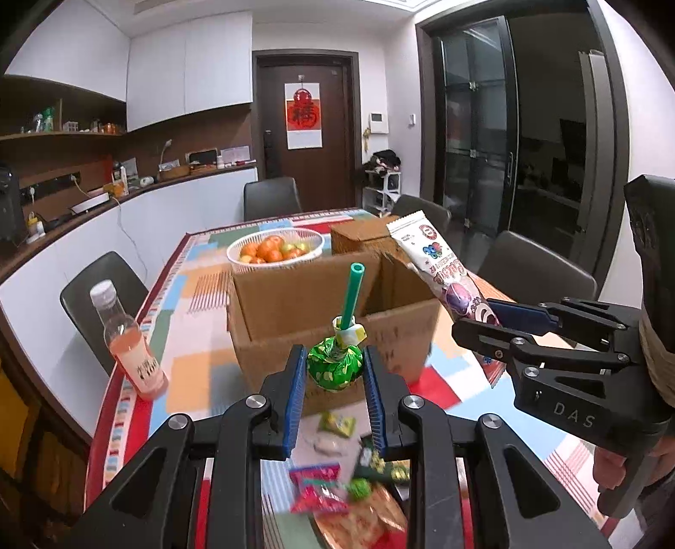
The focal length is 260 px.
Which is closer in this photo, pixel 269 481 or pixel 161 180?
pixel 269 481

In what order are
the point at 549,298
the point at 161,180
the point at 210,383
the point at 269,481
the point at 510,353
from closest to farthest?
the point at 510,353 → the point at 269,481 → the point at 210,383 → the point at 549,298 → the point at 161,180

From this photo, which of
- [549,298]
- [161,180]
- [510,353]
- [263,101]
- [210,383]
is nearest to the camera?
[510,353]

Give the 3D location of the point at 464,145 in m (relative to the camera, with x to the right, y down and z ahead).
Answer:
(0.889, -0.910, 1.523)

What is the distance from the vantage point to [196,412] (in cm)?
29.8

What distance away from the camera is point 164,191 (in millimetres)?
1586

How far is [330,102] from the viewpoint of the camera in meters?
2.134

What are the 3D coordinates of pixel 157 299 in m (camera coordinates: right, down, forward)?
(-0.463, 0.059, 0.557)

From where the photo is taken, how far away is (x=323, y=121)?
7.214 feet

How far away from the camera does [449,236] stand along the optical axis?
192.9cm

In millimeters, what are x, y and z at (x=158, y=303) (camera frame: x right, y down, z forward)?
(-443, 66, 536)

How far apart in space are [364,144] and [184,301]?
87.09 inches

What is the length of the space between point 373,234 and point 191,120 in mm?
2006

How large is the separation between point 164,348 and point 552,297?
0.894m

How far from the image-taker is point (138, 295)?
2.462 ft

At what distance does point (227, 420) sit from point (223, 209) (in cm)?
201.6

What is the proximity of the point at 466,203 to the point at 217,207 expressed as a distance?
5.997ft

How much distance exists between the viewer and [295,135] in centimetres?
218.0

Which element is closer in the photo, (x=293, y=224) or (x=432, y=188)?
(x=293, y=224)

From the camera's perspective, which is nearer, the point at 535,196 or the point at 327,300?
the point at 327,300

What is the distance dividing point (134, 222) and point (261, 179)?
1.138 meters

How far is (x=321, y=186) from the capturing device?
8.171ft

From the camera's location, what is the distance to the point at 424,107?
5.338 ft
